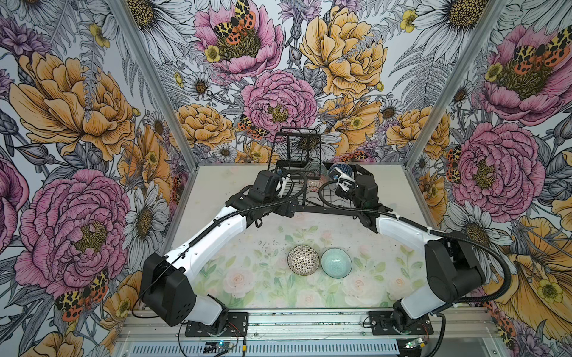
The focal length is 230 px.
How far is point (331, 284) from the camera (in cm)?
84.5
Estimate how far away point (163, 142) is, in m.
0.999
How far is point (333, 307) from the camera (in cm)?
79.5
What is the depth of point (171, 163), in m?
1.067
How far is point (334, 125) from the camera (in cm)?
109.5
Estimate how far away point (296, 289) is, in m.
0.829
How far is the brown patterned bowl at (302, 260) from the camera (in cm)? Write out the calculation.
Edges: (291, 249), (314, 271)
Real size: about 11.8 cm
Apparent size = sqrt((314 - 291)^2 + (271 - 249)^2) = 32 px
Depth = focal length * real size / apparent size = 230 * 11.8 / 32 = 84.8 cm
